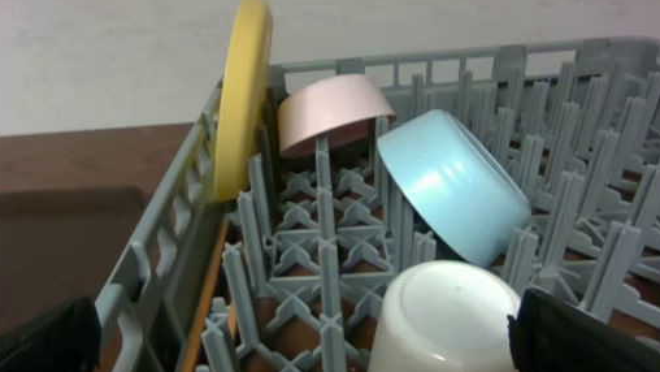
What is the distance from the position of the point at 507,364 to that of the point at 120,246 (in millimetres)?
341

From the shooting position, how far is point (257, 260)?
30.4 centimetres

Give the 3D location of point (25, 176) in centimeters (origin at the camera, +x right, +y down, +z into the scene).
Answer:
(-38.8, -1.2, 50.7)

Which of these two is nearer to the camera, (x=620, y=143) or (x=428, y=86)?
(x=620, y=143)

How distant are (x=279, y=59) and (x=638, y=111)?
399 millimetres

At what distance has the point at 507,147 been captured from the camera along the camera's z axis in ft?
1.289

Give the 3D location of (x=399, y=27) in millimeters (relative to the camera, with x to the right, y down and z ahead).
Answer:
(91, -208, 557)

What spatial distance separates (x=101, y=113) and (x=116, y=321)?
496mm

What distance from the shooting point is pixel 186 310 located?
0.919ft

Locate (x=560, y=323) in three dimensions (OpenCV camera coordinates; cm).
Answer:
(4.4, 2.7, 8.5)

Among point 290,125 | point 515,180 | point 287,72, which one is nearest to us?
point 290,125

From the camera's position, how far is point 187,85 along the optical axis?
0.580m

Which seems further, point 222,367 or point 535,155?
point 535,155

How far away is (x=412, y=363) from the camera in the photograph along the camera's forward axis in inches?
6.34

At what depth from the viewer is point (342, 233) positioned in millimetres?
364

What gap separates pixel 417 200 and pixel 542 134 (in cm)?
28.7

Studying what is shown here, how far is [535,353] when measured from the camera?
0.309 feet

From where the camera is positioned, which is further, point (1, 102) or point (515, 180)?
point (1, 102)

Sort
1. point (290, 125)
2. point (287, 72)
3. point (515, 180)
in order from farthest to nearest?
point (287, 72) → point (515, 180) → point (290, 125)

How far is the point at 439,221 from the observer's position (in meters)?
0.263

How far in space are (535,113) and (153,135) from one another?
0.481 m

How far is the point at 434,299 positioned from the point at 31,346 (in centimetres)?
14.4

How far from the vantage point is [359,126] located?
0.382 meters
